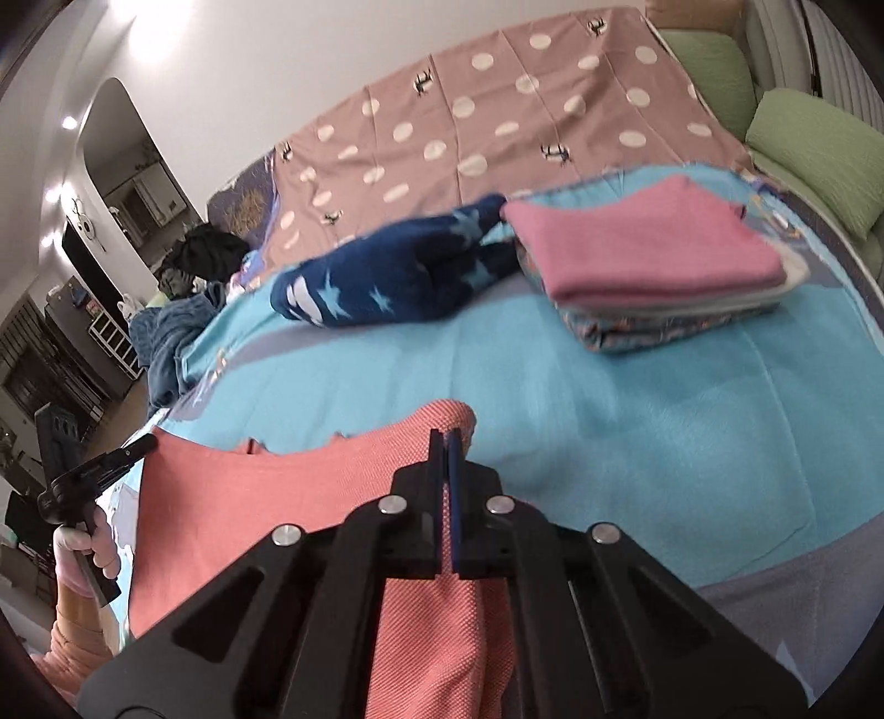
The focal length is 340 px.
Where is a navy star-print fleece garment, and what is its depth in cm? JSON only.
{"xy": [398, 276], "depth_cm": 28.8}
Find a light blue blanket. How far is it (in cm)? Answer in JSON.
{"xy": [635, 421], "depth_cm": 17.3}
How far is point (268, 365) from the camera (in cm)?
40.8
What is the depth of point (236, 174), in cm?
115.6
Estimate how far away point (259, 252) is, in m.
1.033
